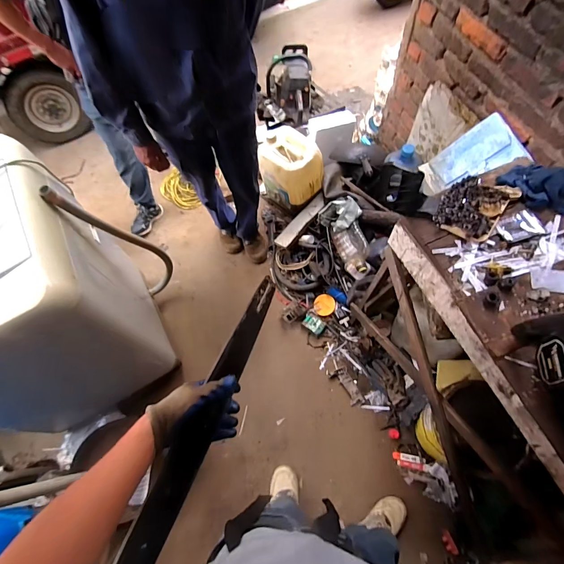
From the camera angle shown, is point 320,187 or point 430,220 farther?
point 320,187

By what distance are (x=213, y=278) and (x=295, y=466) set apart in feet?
3.005

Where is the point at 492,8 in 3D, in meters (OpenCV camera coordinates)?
(0.662, -0.861, 1.044)

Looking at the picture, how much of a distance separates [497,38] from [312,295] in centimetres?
112.6

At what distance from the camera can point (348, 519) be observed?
120.4cm

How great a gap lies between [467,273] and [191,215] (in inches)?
65.57

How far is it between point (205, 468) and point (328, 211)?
3.957 ft

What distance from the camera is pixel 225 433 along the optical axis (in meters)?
0.544

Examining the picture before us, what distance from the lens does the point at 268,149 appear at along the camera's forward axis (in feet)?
5.018

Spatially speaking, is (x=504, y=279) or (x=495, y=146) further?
(x=495, y=146)

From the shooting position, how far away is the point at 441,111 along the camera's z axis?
1337 millimetres

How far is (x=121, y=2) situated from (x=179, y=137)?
1.167 ft

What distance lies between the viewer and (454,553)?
1129 millimetres

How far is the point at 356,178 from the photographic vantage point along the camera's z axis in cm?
165.1

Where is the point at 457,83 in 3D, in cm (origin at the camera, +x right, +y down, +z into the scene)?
(66.7, -75.5, 126.1)

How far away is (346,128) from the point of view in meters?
1.744

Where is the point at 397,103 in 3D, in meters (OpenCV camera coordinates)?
(0.560, -0.870, 1.612)

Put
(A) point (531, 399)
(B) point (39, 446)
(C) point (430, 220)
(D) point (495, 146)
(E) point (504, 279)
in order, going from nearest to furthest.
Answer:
(A) point (531, 399) < (E) point (504, 279) < (C) point (430, 220) < (D) point (495, 146) < (B) point (39, 446)

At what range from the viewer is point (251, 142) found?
3.728 feet

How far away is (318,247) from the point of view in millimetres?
1574

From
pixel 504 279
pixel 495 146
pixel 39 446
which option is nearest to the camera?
pixel 504 279

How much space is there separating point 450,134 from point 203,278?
1.256m

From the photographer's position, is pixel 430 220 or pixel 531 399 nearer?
pixel 531 399
